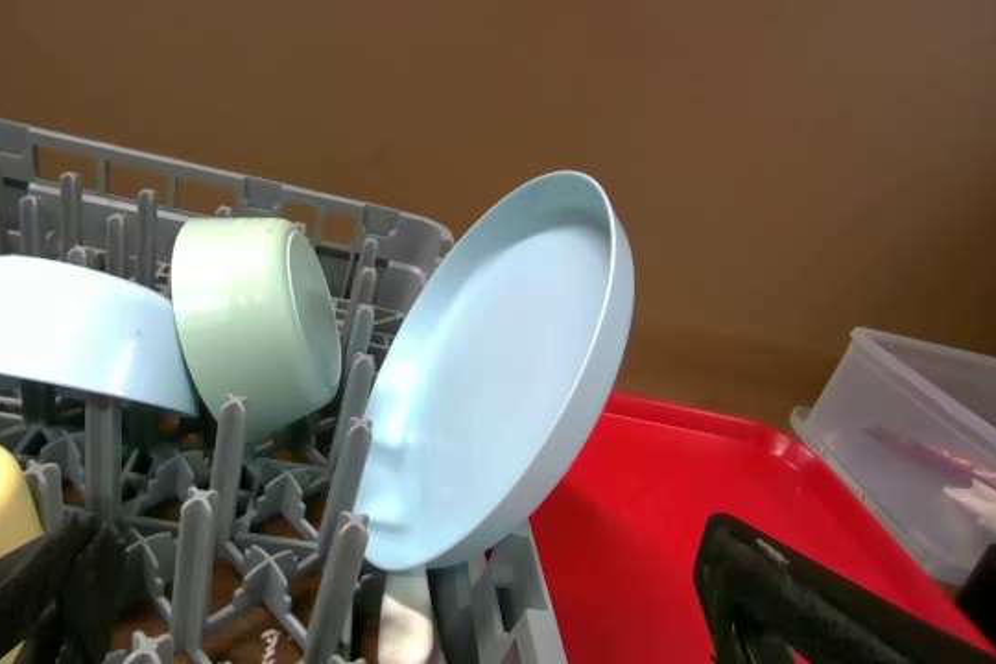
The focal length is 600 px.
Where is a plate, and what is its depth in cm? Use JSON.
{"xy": [502, 371], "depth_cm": 28.2}
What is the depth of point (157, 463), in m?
0.295
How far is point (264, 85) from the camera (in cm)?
53.5
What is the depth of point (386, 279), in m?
0.495
